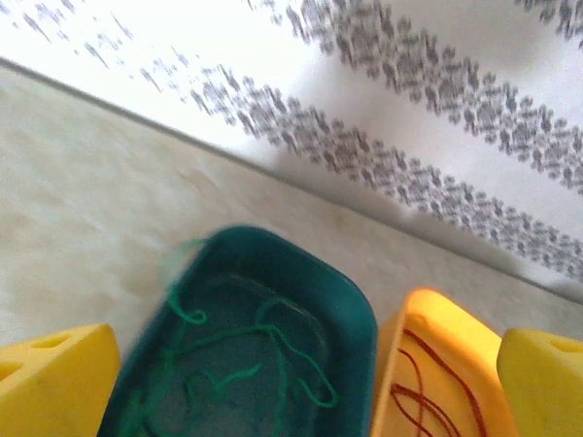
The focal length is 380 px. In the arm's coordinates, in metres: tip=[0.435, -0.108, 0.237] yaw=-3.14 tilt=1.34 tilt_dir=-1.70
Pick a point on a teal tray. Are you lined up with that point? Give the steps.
Teal tray: at (325, 274)
Where the gripper would land if lowered straight down: below the image
Offset right in the image ≈ 0.108 m
Offset up in the image ≈ 0.172 m
Image right, in the arm's axes = (cos(yaw), sin(yaw)) = (cos(-3.14), sin(-3.14)) = (-1.000, -0.002)
Image up, in the arm's axes = (-sin(yaw), cos(yaw)) = (0.002, -1.000)
Move = offset right · image right + offset up · image up = 0.108 · (-1.000, -0.002) + 0.172 · (0.002, -1.000) = (-0.108, -0.172) m
New position = tip + move = (0.435, -0.108) + (-0.108, -0.172) = (0.327, -0.280) m
Length of the move = √((-0.108)² + (-0.172)²) = 0.203 m
Lined up (within 0.02 m)? 0.203 ≥ 0.02, so no
